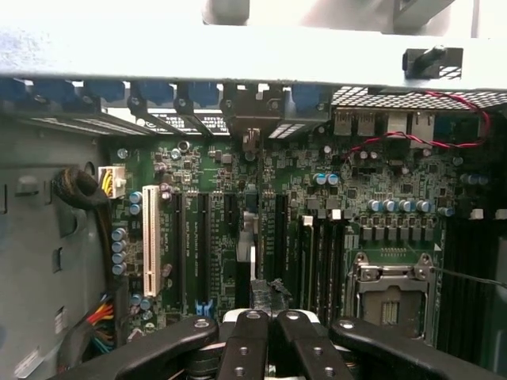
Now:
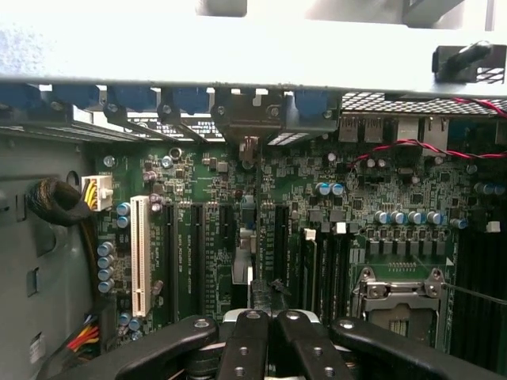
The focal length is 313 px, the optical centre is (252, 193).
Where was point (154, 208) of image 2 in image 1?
[164, 196]
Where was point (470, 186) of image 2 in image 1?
[457, 177]
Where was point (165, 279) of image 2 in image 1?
[174, 263]
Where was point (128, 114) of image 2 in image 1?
[148, 107]
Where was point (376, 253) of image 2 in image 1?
[369, 239]
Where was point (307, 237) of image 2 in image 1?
[305, 223]
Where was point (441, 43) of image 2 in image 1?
[409, 46]
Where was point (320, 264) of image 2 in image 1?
[317, 248]
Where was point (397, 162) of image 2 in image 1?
[388, 155]
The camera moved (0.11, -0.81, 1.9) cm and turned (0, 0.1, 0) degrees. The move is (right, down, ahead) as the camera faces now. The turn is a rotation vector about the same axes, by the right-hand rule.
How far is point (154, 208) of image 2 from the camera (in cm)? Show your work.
Same point in image 1: (164, 196)
Lens distortion: small
Corrected for the turn = (164, 196) rotated by (0, -0.1, 0) degrees = (163, 196)
Disparity in y = 196 - 208 = -12 px
Pixels from centre = 196 - 193 = 3 px
Depth = (focal length × move down - pixels from centre × move ahead) / disparity = (313 × (-0.81) - 3 × 1.9) / (-12) = (-253.53 - 5.7) / (-12) = -259.23 / (-12) = 21.6 cm
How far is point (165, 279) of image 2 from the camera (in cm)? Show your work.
Same point in image 1: (174, 263)
Lens distortion: small
Corrected for the turn = (174, 263) rotated by (0, -0.1, 0) degrees = (173, 263)
Disparity in y = 263 - 279 = -16 px
Pixels from centre = 263 - 193 = 70 px
Depth = (focal length × move down - pixels from centre × move ahead) / disparity = (313 × (-0.81) - 70 × 1.9) / (-16) = (-253.53 - 133) / (-16) = -386.53 / (-16) = 24.2 cm
